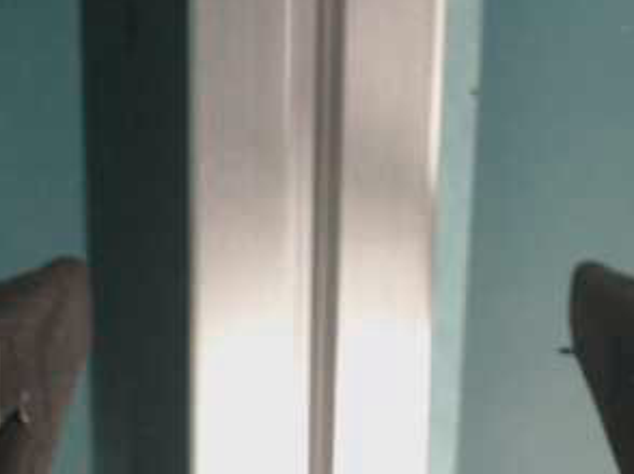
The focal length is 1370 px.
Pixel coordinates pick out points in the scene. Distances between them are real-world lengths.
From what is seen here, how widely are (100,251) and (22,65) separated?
0.108ft

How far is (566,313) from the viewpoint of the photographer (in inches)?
9.17

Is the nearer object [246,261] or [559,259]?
[246,261]

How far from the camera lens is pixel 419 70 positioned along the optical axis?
0.554ft

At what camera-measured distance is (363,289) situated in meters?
0.178

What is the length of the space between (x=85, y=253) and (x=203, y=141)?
0.064 metres

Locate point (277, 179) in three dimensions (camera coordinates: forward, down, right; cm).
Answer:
(17.4, -0.7, -0.5)

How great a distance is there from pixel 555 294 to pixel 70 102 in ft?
0.285

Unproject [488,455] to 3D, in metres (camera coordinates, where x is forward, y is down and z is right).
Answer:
(0.240, 0.038, 0.030)

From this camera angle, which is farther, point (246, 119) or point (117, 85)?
point (117, 85)

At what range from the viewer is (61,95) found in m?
0.222

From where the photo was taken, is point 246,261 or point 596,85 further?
point 596,85

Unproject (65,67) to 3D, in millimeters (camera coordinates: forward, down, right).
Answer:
(221, -27, -41)

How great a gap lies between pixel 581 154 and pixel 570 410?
45mm

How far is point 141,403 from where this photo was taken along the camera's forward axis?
0.235 metres

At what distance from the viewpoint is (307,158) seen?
0.570 feet

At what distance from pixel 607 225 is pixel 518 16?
1.51 inches

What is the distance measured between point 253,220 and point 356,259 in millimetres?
14

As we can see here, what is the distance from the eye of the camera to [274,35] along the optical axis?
0.551 feet

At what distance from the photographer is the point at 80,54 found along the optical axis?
221mm

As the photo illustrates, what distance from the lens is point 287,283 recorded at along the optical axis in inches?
7.01
